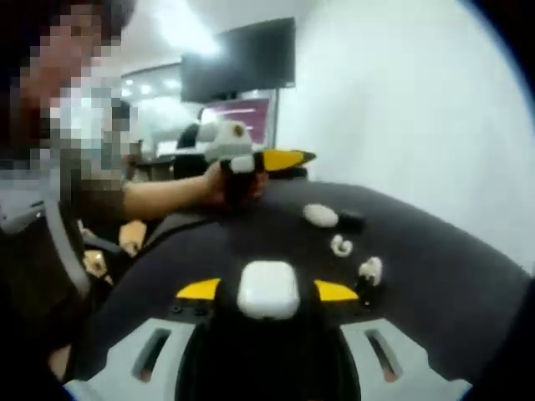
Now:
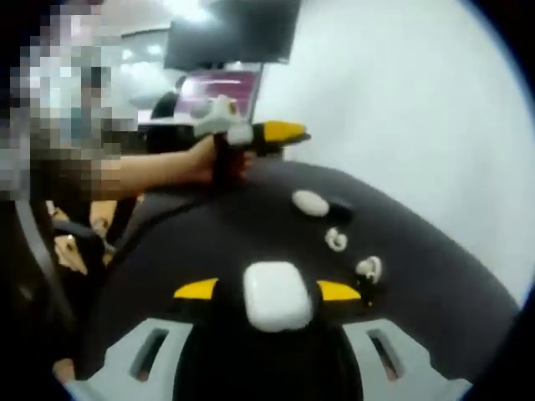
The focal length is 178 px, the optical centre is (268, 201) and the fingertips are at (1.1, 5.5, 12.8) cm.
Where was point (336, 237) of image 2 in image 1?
[341, 243]
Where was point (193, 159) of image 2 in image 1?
[205, 183]
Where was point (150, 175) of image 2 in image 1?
[169, 198]
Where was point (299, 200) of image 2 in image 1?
[309, 213]
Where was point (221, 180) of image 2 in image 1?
[233, 200]
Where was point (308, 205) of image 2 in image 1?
[318, 217]
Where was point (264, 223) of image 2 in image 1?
[272, 234]
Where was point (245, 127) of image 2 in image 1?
[249, 150]
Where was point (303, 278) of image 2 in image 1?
[295, 273]
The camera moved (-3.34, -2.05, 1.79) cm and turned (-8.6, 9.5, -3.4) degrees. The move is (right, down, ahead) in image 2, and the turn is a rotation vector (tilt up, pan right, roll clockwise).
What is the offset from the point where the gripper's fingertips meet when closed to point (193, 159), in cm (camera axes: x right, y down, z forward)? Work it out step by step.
In image 1: (205, 183)
Lens distortion: too large to triangulate
Depth ≈ 25.9 cm
Right of the camera ≈ -11.8 cm
Down from the camera ≈ -6.6 cm
Offset = (right, down, depth) − fingertips = (-11.8, -6.6, 25.9) − (1.1, 5.5, 12.8) = (-12.9, -12.1, 13.1) cm
Would closing now pinch that exact spot? no
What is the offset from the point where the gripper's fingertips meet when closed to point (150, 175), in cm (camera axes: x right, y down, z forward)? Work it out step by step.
In image 1: (169, 198)
Lens distortion: too large to triangulate
Depth ≈ 23.6 cm
Right of the camera ≈ -18.8 cm
Down from the camera ≈ -4.1 cm
Offset = (right, down, depth) − fingertips = (-18.8, -4.1, 23.6) − (1.1, 5.5, 12.8) = (-19.9, -9.6, 10.8) cm
Would closing now pinch that exact spot? no
